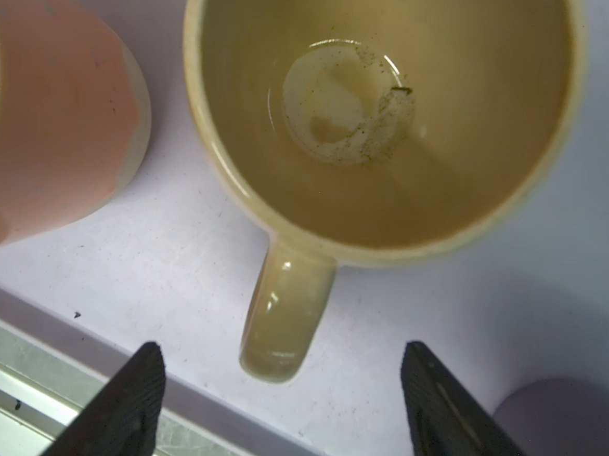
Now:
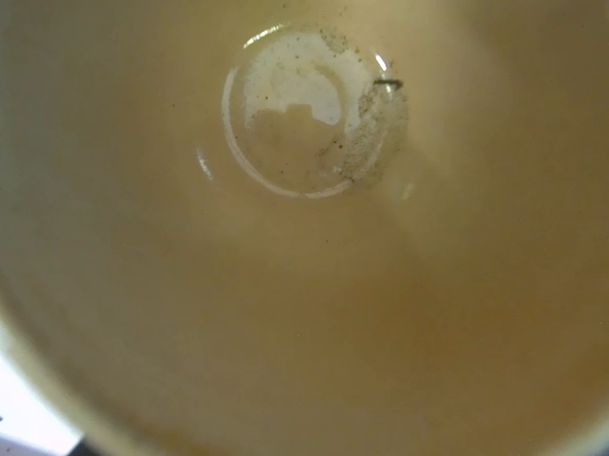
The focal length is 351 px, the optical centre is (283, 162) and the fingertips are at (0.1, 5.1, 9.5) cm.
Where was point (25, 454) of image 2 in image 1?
[95, 344]
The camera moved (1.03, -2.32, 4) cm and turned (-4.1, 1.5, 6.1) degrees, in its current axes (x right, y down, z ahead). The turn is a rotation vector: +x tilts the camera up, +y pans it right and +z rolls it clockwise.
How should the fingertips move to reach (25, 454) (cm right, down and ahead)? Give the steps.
In image 1: (95, 344)
Lens distortion: small
Without the rotation = (95, 344) rotated by (4.1, -1.5, -6.1) degrees = (109, 334)
Disparity in y = 334 - 454 = -120 px
Pixels from centre = 334 - 162 = 172 px
Depth = (focal length * move down - pixels from centre * move ahead) / disparity = (351 * (-2.32) - 172 * 4) / (-120) = (-814.32 - 688) / (-120) = -1502.32 / (-120) = 12.5 cm
Right of the camera ~ -9.2 cm
Down from the camera ~ 9.8 cm
From the fingertips = (right, down, depth) - fingertips = (-9.2, 9.8, 12.5) - (0.1, 5.1, 9.5) = (-9.3, 4.7, 3.0) cm
Is that point where the fingertips would close? no
